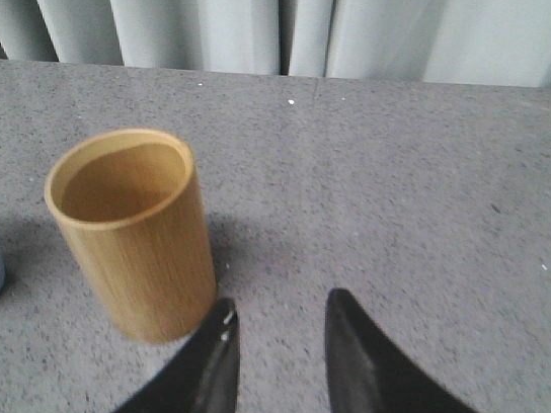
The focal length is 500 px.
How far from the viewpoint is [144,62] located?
588 mm

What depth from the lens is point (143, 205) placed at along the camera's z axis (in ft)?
1.125

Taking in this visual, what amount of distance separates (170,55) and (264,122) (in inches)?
6.74

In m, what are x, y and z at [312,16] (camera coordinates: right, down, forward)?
(0.039, -0.198, 0.517)

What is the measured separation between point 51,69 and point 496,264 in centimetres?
51.9

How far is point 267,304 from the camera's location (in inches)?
14.46

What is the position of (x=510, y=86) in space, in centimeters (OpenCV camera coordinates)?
(25.8, -13.2, 54.7)

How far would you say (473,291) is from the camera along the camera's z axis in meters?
0.372

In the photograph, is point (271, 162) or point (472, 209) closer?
point (472, 209)

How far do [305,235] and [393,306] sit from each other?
0.298 feet

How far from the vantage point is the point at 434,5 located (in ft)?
1.729

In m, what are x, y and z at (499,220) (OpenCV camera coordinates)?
(0.188, 0.011, 0.419)

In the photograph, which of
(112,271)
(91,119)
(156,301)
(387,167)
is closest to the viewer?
(112,271)

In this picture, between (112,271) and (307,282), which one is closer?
(112,271)

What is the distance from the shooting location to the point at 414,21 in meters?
0.536

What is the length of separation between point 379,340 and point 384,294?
0.962 ft

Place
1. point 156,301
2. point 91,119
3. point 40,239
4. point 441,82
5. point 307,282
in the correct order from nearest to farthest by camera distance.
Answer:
1. point 156,301
2. point 307,282
3. point 40,239
4. point 91,119
5. point 441,82

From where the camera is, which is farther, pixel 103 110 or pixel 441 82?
pixel 441 82

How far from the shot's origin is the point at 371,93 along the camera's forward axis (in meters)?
0.545

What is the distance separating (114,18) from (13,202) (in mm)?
242

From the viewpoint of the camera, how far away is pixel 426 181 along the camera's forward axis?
45.2cm

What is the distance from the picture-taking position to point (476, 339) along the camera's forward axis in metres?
0.346

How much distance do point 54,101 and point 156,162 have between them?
297 mm
